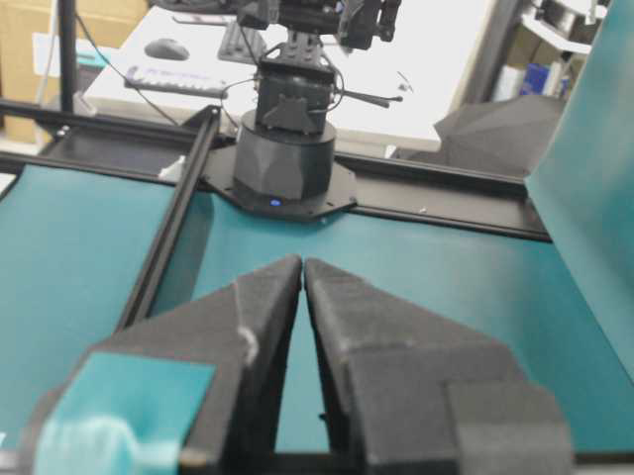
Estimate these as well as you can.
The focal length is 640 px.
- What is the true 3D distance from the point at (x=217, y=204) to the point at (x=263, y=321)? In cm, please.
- 72.8 cm
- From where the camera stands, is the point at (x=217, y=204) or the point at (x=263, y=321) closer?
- The point at (x=263, y=321)
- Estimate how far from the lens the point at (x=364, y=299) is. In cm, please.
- 11.4 cm
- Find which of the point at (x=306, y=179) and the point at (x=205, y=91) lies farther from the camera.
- The point at (x=205, y=91)
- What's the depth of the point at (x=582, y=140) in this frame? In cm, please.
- 80.8 cm
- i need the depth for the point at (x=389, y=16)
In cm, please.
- 73.2 cm
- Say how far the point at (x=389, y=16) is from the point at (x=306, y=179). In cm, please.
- 22.2 cm
